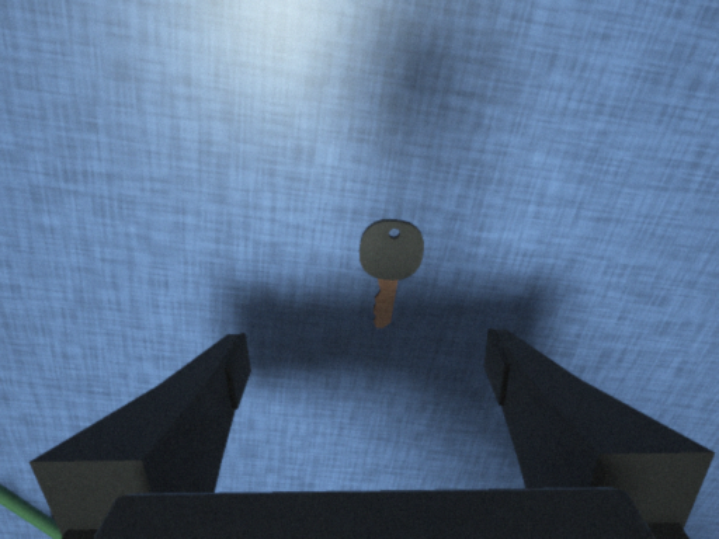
Tell me the distance from the camera to the key at (389, 260).
Options: 16.9 centimeters | 64.2 centimeters | 32.9 centimeters | 8.6 centimeters
16.9 centimeters
Where along the depth axis is the point at (148, 215), counting from the camera?
Options: 16.2 centimeters | 7.8 centimeters
16.2 centimeters
how far away is the point at (330, 310) from the key at (389, 260)
Options: 3.3 centimeters | 6.8 centimeters
3.3 centimeters
